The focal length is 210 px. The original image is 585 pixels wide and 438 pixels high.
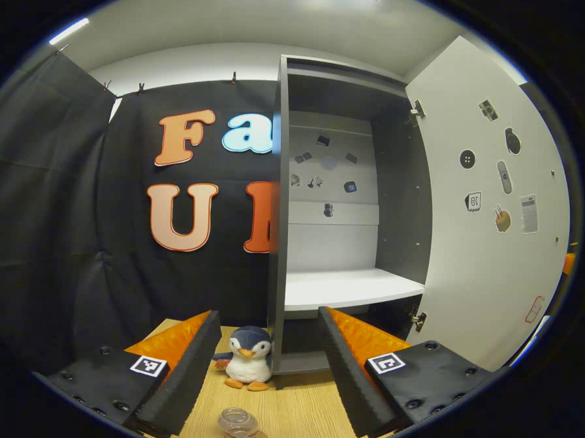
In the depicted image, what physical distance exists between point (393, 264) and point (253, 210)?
0.542 metres

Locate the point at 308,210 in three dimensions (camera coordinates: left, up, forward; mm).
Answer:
(-51, 29, 653)

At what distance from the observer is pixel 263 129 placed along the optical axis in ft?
2.694

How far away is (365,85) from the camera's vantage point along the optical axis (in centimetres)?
42.3

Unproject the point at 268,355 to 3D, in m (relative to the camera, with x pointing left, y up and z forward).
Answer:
(0.046, -0.376, 0.404)

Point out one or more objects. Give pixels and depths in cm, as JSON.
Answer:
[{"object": "grey cabinet", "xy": [345, 176], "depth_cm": 68.4}, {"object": "penguin plush", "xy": [248, 366], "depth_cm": 37.7}]

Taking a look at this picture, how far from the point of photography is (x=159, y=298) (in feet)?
2.357

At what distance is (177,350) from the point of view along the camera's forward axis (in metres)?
0.077

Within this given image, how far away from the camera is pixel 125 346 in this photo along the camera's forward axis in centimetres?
57.4

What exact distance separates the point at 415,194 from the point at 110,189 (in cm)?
114.7

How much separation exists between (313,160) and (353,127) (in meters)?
0.240

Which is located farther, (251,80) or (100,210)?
(251,80)

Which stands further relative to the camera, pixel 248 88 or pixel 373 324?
pixel 248 88

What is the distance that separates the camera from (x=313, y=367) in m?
0.357

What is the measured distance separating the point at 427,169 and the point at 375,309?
0.518m

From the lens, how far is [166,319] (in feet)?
2.364

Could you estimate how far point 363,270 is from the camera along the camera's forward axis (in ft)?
2.102

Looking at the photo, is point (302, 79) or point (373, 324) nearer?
point (302, 79)
